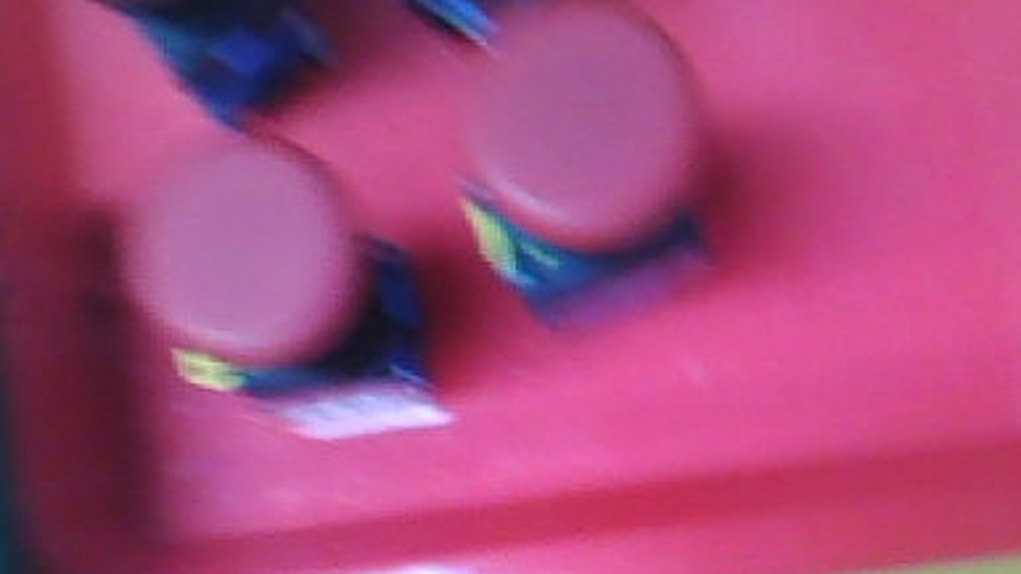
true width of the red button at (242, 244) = 3.9 cm.
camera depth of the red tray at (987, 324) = 27.3 cm.
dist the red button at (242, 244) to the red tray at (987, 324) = 15.9 cm.
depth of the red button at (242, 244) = 21.4 cm.
